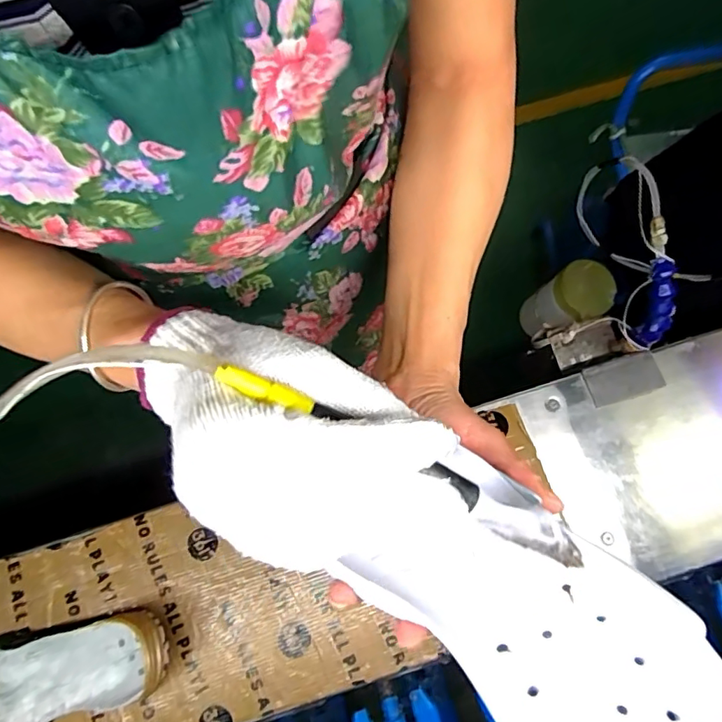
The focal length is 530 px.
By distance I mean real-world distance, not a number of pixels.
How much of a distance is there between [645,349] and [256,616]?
521 mm

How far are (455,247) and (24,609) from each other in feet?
1.938

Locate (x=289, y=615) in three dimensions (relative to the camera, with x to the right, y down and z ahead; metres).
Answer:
(-0.075, 0.268, 0.554)

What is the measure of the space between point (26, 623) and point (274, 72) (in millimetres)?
632

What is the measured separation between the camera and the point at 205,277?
36.5 centimetres

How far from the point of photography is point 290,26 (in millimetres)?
183

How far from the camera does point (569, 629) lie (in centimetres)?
21.2

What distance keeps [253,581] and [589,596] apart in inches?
16.87

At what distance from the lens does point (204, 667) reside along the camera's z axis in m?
0.548

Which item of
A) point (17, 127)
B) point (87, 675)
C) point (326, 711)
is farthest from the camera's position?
point (326, 711)

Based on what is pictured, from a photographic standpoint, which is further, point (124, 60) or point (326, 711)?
point (326, 711)

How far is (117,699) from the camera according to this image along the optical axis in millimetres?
520

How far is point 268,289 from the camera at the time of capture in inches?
15.04

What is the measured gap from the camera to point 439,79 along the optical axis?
0.351 metres

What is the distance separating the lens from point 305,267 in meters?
0.377

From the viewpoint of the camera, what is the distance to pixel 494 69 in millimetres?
339

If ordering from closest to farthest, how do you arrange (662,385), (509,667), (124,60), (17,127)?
(124,60) → (17,127) → (509,667) → (662,385)

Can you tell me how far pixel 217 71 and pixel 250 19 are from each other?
1.9 cm

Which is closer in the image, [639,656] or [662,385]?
[639,656]

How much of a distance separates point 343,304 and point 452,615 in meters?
0.253

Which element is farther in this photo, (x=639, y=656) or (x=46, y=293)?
(x=46, y=293)

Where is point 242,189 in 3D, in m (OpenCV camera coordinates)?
(-0.048, -0.069, 0.219)

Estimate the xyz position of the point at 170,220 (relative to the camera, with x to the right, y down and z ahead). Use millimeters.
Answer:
(-78, -57, 223)
